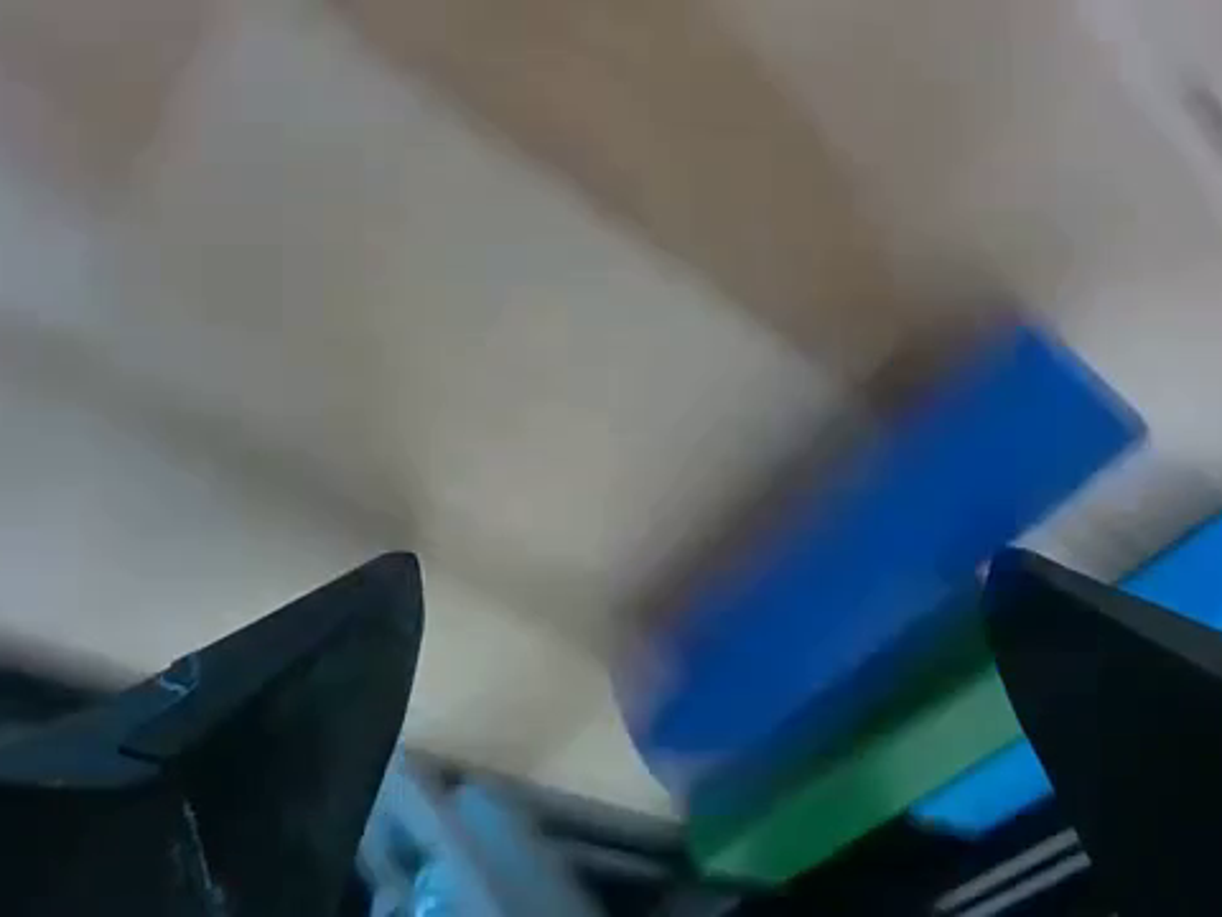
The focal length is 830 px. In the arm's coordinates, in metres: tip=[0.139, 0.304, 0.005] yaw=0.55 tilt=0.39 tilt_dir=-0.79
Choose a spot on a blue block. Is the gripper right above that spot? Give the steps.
Blue block: at (879, 574)
Spot straight below the gripper: (708, 520)
Error right in the picture: about 0.022 m
Error up in the picture: about -0.004 m
Picture right, in the arm's axes = (cos(yaw), sin(yaw)) = (cos(0.55), sin(0.55)) = (0.853, 0.523)
Picture up, in the arm's axes = (-sin(yaw), cos(yaw)) = (-0.523, 0.853)
Move = error right * picture right + error up * picture up = 0.022 * (0.853, 0.523) + (-0.004) * (-0.523, 0.853) = (0.021, 0.008) m
New position = tip + move = (0.139, 0.304) + (0.021, 0.008) = (0.160, 0.312) m
Distance to move = sqrt(0.021^2 + 0.008^2) = 0.022 m
Lined up (within 0.02 m)? 0.022 >= 0.02, so no
